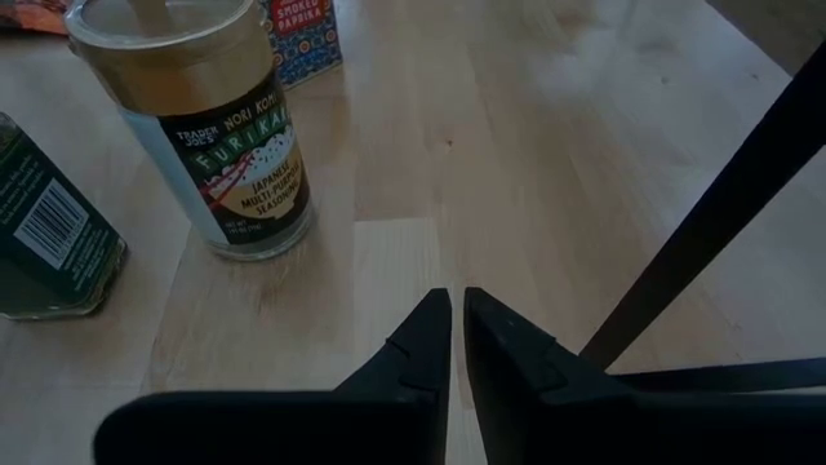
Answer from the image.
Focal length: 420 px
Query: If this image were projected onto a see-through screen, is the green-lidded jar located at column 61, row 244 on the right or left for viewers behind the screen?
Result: Right
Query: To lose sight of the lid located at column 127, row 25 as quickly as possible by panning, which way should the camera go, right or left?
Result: Right
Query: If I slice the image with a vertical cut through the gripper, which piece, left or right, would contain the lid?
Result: Left
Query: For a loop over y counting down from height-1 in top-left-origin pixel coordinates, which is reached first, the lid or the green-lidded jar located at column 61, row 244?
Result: The green-lidded jar
